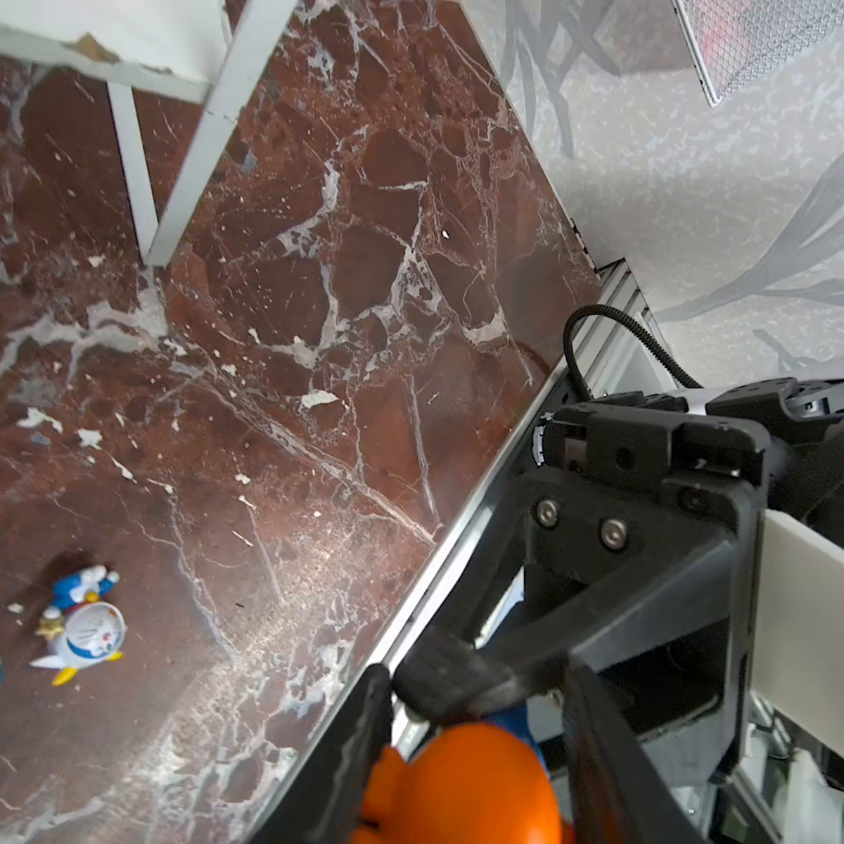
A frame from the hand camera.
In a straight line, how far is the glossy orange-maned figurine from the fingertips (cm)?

2

